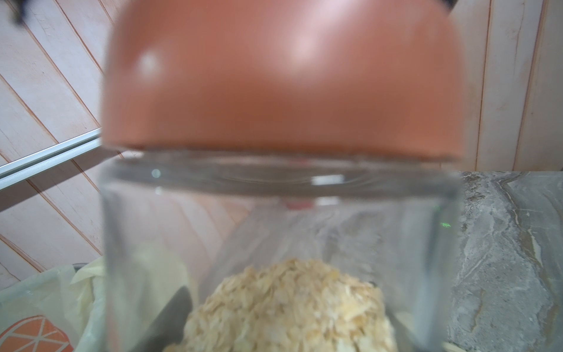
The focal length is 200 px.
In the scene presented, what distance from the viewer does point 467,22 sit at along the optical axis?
0.417 meters

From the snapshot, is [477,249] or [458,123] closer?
[477,249]

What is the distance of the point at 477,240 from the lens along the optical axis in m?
0.344

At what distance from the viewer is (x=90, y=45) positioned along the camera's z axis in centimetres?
40.4

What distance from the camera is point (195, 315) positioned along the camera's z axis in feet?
0.232

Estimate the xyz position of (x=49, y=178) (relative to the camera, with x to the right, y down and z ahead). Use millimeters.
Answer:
(-429, 4, 356)

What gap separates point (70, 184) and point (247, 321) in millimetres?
506

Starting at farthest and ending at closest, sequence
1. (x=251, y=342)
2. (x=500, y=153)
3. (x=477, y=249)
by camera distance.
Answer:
(x=500, y=153) > (x=477, y=249) > (x=251, y=342)

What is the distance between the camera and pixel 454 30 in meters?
0.392

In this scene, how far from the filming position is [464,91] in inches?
18.44

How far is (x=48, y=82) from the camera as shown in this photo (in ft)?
1.180

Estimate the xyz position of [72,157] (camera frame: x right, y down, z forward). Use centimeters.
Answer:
(-38.8, -3.3, 35.9)

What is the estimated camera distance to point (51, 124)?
1.182ft

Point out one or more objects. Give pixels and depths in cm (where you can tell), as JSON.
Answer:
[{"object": "held jar", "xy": [280, 243]}, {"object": "oatmeal", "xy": [286, 304], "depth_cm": 6.8}]

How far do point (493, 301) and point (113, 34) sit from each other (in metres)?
0.806

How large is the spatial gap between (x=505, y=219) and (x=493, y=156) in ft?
0.710

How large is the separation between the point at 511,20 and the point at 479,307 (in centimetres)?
48.8

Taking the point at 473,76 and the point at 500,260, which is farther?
the point at 473,76
